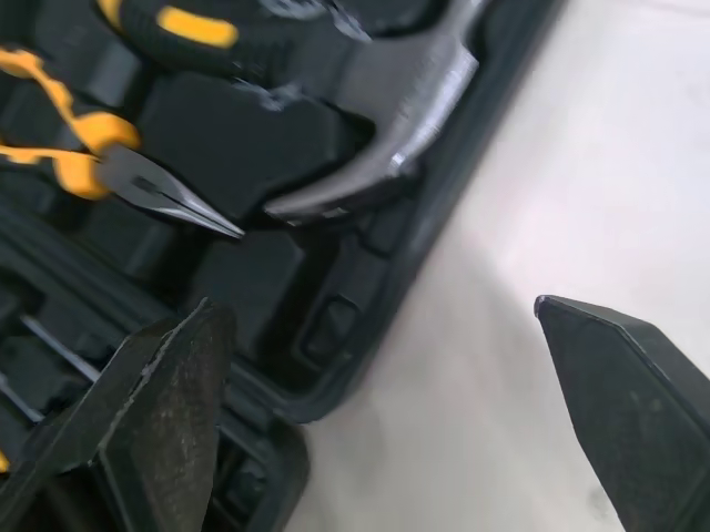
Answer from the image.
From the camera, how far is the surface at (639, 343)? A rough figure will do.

68 millimeters.

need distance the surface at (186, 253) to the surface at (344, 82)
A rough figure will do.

82 millimeters.

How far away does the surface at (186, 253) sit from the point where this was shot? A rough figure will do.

157 millimeters.

